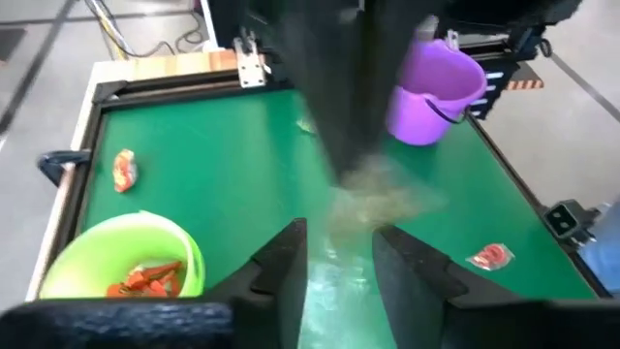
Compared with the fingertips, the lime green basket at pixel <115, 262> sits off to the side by 25.6 cm left.
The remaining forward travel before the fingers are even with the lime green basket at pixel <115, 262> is 23.1 cm.
